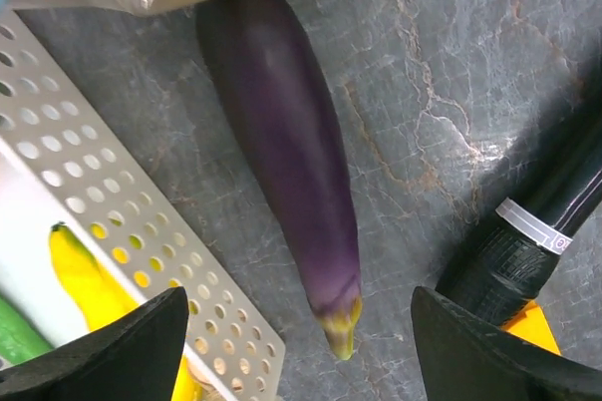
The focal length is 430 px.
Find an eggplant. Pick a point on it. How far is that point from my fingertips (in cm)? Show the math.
Where the fingertips would meet: pixel (299, 294), depth ≈ 14.9 cm
Eggplant: pixel (261, 62), depth ≈ 17.3 cm
Forward = object depth − fingertip depth = 17.3 − 14.9 = 2.4 cm
Right of the fingertips ≈ -1.5 cm
Down from the fingertips ≈ -9.0 cm
Straight-line distance = √(forward² + right² + down²) = √(2.4² + (-1.5)² + (-9.0)²) = 9.4 cm
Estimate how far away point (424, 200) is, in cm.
23.8
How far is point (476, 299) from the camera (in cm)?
21.4
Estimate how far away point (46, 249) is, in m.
0.290
